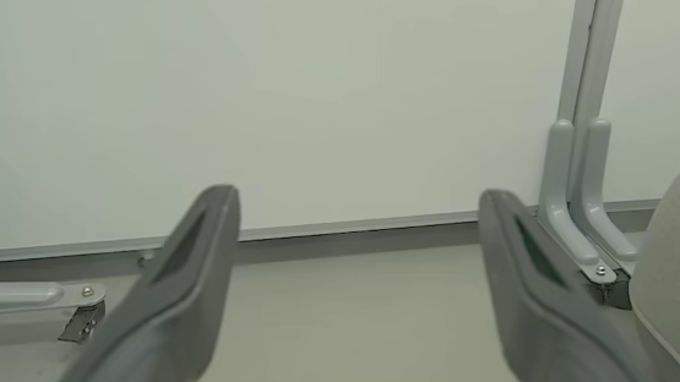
**which is nearer, the spot at pixel (596, 103) or the spot at pixel (42, 81)**
The spot at pixel (42, 81)

**Please tell me the depth of the spot at pixel (271, 359) as seen from the camera. Answer in centimetres.**
82.4 cm

**Find which of the spot at pixel (478, 371) and the spot at pixel (647, 75) lies farther from the camera.**
The spot at pixel (647, 75)

**camera to the spot at pixel (61, 290) distance pls
Answer in centimetres.**
82.4 cm

**Distance of the spot at pixel (431, 82) from the lens? Answer in centimetres.**
90.0 cm

**Tell me how far it is between the spot at pixel (431, 82) and the spot at pixel (478, 371). Answer in centimetres.**
41.6 cm

**Taking depth into account, what's the distance between the spot at pixel (647, 75) and the spot at pixel (61, 290)? Answer in centimetres.**
93.6 cm

